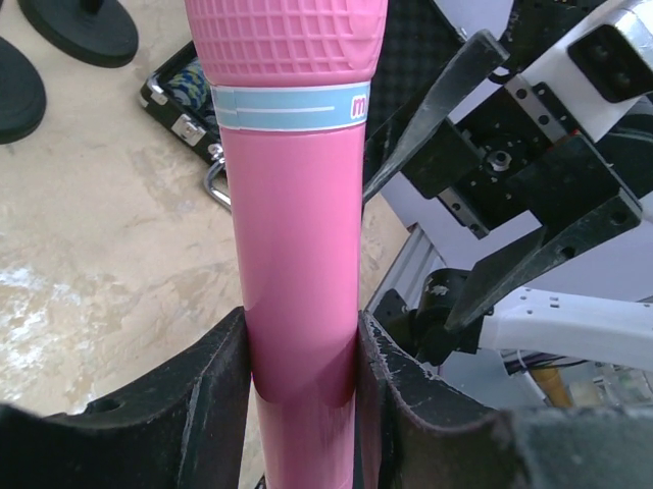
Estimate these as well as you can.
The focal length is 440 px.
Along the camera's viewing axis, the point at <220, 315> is 40.8 centimetres out.
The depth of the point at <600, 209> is 24.4 centimetres.
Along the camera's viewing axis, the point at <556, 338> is 43.0 centimetres out.
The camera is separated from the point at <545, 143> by 26.3 centimetres.
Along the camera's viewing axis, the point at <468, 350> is 46.9 centimetres out.
